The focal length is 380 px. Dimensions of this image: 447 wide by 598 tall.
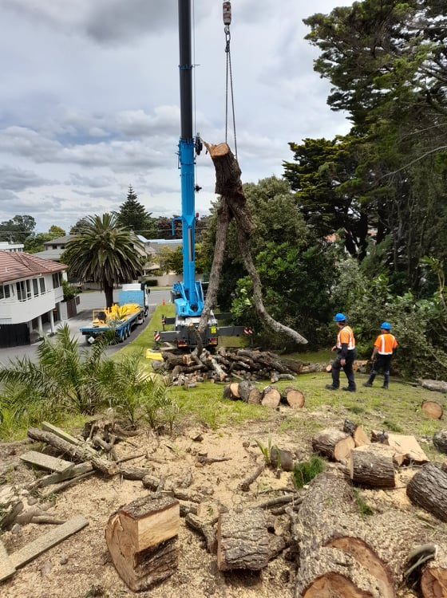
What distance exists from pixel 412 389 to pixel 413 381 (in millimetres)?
1067

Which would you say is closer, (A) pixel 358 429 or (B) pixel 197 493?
(B) pixel 197 493

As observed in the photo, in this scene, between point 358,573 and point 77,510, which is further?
point 77,510

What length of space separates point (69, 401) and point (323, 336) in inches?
459

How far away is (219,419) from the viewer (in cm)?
686

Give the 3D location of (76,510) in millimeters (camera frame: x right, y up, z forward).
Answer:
(-1597, -2297, 4121)

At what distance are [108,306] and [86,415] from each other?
17.9 m

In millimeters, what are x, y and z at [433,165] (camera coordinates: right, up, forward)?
(7428, 4740, 13477)

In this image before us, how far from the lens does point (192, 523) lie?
373 centimetres

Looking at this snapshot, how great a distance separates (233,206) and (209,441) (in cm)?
424

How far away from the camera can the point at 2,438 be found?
5969 millimetres

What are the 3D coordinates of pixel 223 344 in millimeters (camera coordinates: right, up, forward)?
(-19, -2151, 17812)

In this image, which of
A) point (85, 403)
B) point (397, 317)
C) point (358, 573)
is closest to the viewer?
point (358, 573)

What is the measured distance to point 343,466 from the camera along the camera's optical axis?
4770 mm

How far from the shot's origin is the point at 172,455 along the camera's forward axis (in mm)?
5363

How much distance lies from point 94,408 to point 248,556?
445 centimetres

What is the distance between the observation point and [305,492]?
4.23 m

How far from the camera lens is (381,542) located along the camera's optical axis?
3053 millimetres

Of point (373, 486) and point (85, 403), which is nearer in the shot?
point (373, 486)

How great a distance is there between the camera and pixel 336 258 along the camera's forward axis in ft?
52.0

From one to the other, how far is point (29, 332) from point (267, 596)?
71.0 ft

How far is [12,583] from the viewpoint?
3.19m

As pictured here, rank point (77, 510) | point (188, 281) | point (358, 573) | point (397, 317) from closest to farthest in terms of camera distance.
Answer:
point (358, 573)
point (77, 510)
point (397, 317)
point (188, 281)
